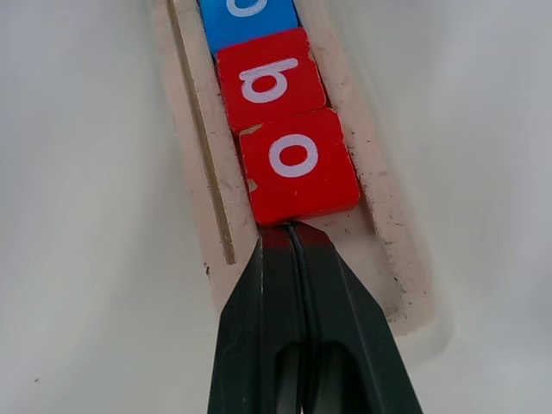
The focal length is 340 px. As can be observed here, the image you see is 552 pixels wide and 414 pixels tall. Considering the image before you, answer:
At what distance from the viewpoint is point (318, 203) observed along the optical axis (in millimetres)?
96

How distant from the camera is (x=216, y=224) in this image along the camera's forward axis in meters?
0.11

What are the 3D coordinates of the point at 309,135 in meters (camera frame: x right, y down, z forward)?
(0.011, -0.021, 0.104)

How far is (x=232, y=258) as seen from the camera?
0.342 ft

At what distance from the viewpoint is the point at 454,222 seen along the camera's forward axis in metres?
0.12

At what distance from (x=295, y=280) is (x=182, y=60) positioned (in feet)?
0.32

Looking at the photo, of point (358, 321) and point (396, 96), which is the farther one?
point (396, 96)

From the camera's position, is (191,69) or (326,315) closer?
(326,315)

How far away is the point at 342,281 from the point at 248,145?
2.15 inches

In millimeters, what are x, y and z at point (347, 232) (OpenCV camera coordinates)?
(23, 8, 102)

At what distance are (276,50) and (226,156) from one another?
0.127ft

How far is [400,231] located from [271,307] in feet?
0.18

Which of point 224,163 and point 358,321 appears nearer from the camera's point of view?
point 358,321

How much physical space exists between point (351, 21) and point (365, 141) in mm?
63

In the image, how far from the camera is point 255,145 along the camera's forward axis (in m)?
0.10

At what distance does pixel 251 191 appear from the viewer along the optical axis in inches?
3.99

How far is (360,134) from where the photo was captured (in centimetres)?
10.9

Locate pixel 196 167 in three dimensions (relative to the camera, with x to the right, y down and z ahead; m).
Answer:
(-0.025, -0.013, 0.112)

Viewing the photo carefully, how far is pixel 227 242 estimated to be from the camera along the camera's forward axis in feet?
0.35

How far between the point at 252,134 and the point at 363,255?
0.05 meters

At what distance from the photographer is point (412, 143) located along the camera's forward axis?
0.12 m
